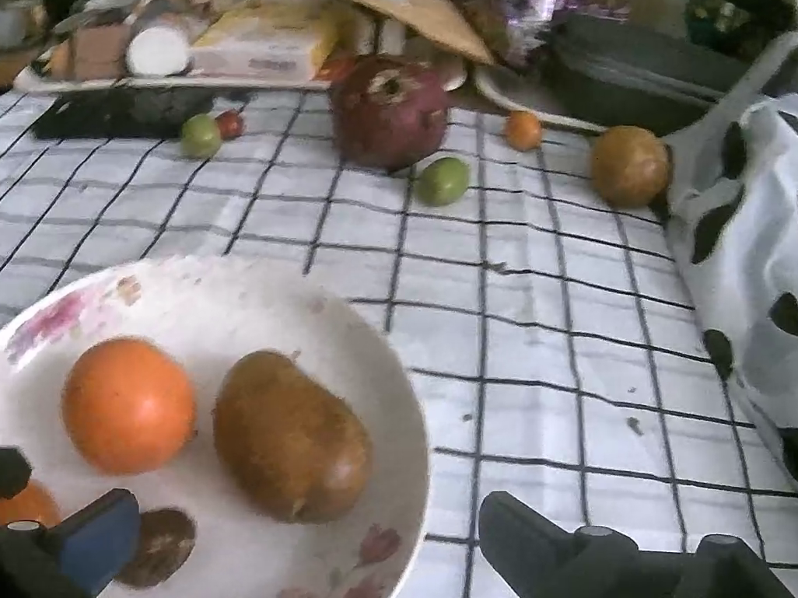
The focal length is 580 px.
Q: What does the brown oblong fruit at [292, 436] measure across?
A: About 0.064 metres
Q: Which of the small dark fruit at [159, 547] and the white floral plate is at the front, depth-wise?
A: The small dark fruit
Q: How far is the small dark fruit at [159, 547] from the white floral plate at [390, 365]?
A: About 0.109 metres
